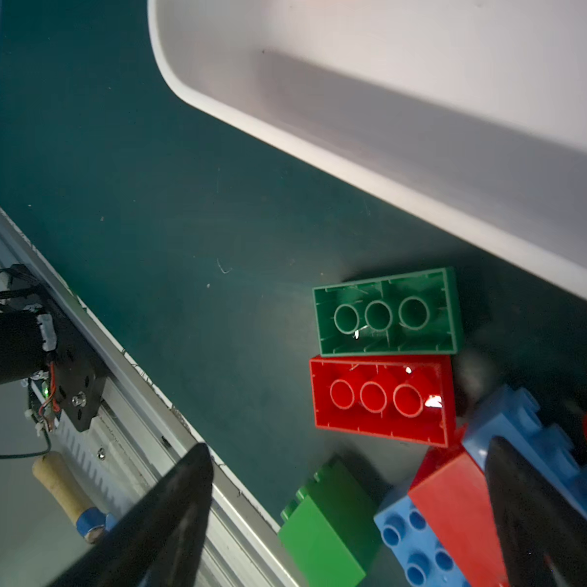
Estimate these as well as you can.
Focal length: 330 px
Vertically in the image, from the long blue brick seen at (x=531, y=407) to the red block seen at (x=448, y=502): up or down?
Down

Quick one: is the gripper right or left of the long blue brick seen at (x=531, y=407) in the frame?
Left

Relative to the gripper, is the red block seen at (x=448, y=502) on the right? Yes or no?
Yes

